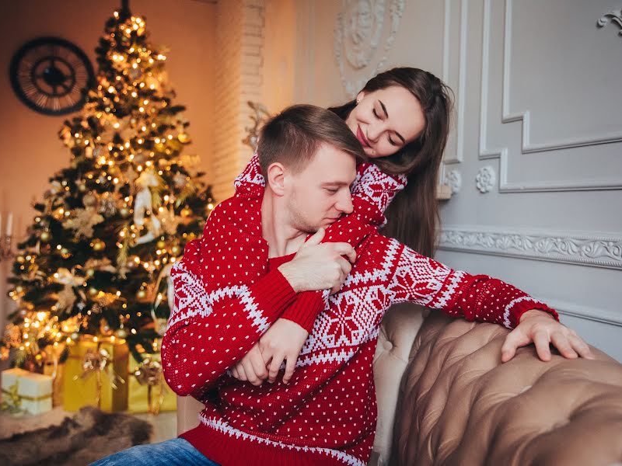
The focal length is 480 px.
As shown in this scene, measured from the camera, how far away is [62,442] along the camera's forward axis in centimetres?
256

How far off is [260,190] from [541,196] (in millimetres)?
881

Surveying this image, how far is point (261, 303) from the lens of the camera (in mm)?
1035

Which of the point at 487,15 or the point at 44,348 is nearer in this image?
the point at 487,15

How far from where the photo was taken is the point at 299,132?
125 cm

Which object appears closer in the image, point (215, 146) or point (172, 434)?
point (172, 434)

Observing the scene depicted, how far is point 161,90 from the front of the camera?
141 inches

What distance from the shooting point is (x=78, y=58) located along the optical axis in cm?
501

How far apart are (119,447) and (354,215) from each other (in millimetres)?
1996

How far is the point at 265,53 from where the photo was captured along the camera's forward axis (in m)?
4.61

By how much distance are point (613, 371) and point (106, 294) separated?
2803 millimetres

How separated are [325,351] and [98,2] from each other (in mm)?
5221

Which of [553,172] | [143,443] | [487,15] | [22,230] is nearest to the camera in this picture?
[553,172]

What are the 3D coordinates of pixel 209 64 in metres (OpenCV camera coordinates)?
(-1.19, -1.98, 5.66)

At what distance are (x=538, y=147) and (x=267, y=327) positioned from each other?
1.04 metres

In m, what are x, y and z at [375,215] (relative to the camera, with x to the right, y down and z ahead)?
(0.19, -0.05, 1.39)

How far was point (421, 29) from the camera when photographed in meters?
2.26

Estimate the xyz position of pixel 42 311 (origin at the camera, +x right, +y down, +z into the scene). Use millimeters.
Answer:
(-1700, 500, 3082)

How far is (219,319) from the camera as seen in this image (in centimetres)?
104

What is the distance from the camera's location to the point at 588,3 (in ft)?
4.41

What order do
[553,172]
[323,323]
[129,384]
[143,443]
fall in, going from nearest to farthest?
[323,323] < [553,172] < [143,443] < [129,384]

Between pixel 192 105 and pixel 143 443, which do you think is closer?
pixel 143 443

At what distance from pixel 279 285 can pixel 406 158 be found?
720 mm
